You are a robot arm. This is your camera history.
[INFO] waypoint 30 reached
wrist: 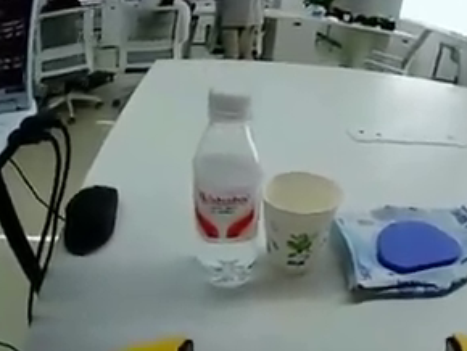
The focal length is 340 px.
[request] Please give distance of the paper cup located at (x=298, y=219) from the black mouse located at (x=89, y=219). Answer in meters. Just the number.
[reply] 0.227
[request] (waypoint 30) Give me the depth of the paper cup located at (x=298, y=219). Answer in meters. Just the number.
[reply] 0.276
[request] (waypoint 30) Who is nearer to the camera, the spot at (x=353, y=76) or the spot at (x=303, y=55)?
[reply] spot at (x=353, y=76)
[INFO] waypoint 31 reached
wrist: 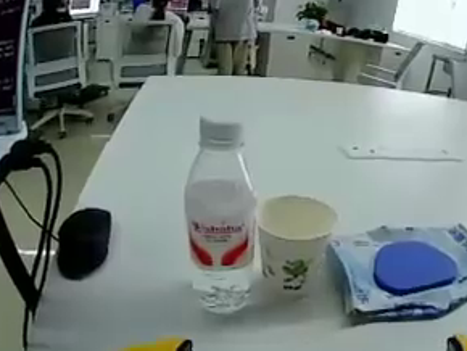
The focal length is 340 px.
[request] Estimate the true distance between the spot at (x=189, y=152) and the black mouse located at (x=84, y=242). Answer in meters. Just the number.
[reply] 0.283
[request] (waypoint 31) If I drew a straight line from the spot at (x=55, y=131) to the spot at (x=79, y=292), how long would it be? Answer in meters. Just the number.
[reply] 2.844
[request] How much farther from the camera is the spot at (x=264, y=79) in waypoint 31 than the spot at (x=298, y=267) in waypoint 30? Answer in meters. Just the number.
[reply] 0.748
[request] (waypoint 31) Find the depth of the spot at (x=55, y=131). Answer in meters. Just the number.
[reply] 2.709
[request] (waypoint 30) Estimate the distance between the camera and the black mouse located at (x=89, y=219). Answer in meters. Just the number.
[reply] 0.348
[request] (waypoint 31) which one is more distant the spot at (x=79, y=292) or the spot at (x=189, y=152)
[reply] spot at (x=189, y=152)
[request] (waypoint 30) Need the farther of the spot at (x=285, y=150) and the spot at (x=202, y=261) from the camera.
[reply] spot at (x=285, y=150)
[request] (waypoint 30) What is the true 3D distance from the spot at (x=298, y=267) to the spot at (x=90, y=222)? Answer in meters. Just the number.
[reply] 0.225
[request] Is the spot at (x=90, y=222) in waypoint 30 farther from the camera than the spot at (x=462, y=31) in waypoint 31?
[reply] No.
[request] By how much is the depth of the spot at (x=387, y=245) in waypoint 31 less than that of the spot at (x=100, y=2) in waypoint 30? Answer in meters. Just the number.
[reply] 2.580
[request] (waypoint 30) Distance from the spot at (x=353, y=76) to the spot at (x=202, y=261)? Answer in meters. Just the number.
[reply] 0.903
